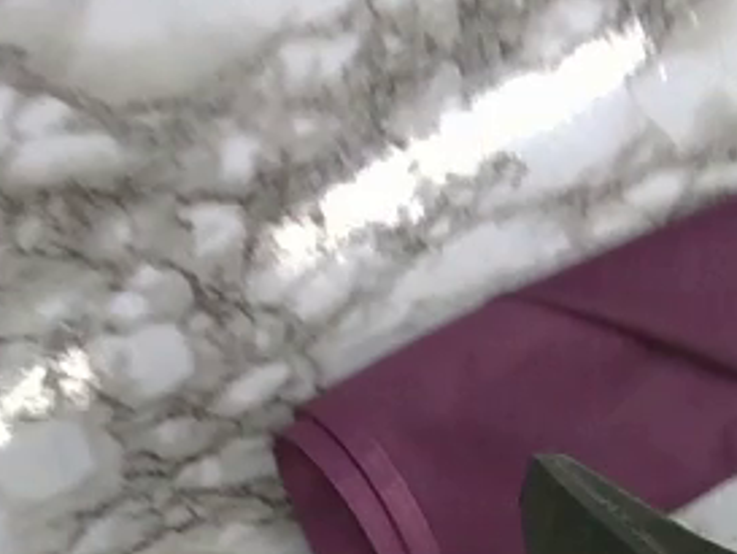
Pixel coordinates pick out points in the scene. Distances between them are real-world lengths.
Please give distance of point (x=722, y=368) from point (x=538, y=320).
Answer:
approx. 0.066 m
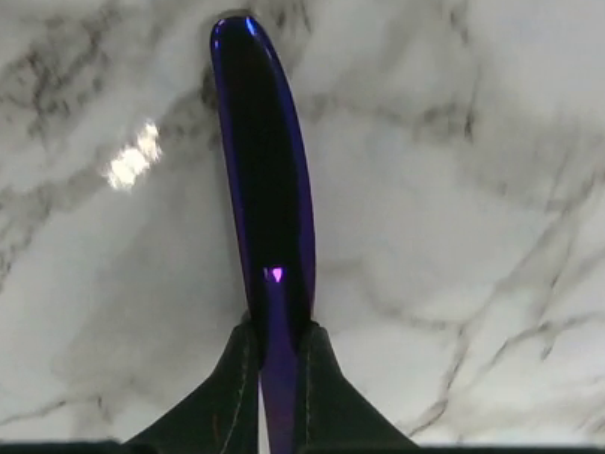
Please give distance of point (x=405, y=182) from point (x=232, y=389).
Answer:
approx. 0.060 m
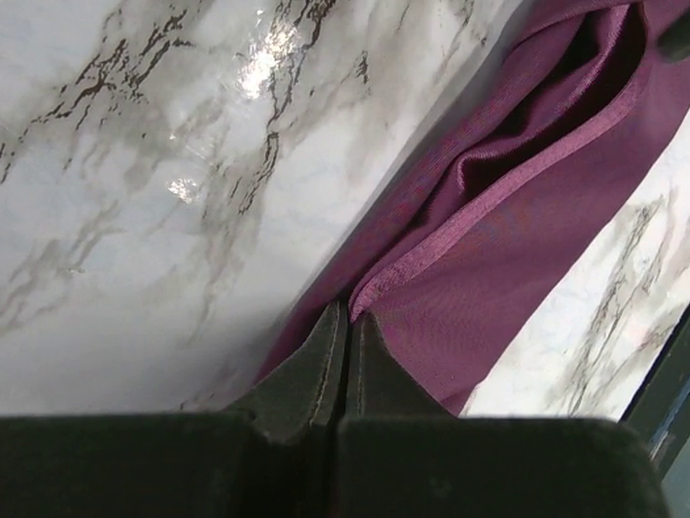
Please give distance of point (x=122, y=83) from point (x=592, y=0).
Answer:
approx. 0.131 m
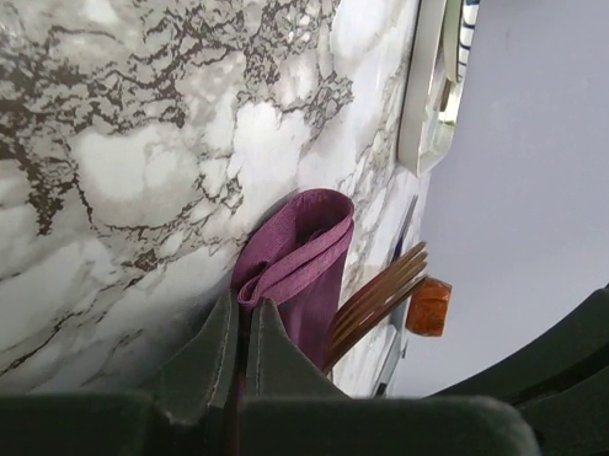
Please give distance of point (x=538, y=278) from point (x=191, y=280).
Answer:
approx. 0.800 m
